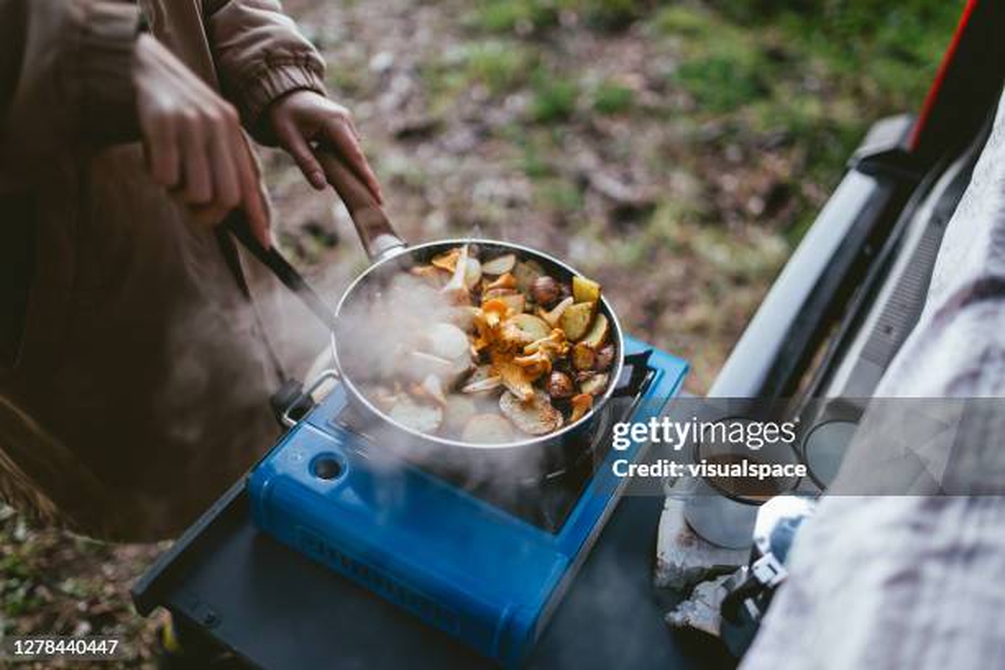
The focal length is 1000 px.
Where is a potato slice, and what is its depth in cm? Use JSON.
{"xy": [531, 413], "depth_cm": 79.6}
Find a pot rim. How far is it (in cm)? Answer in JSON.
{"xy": [457, 442], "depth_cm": 72.7}
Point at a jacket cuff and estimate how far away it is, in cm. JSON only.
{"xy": [275, 91], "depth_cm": 92.4}
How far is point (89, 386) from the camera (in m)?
0.94
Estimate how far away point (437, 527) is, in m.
0.79
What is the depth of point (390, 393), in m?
0.81
